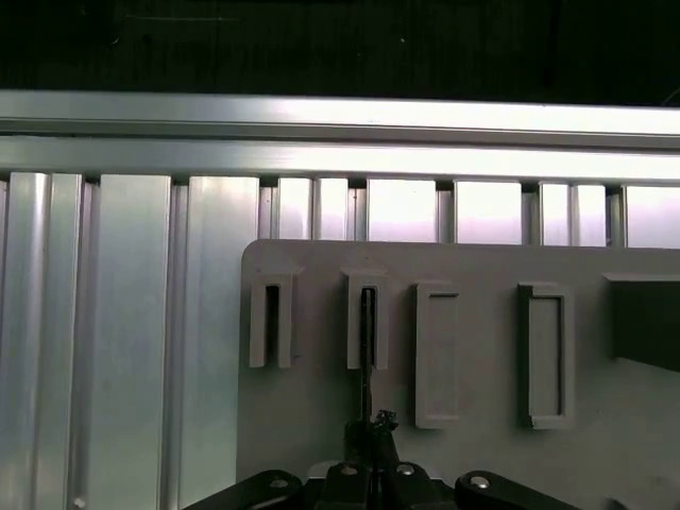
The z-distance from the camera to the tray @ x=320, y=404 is 7.0 inches.
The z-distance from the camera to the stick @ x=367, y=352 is 6.4 inches.
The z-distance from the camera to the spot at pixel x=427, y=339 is 6.8 inches.
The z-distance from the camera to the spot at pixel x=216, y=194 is 7.4 inches.
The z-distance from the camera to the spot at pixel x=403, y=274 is 7.1 inches.
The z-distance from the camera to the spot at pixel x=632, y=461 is 7.1 inches.
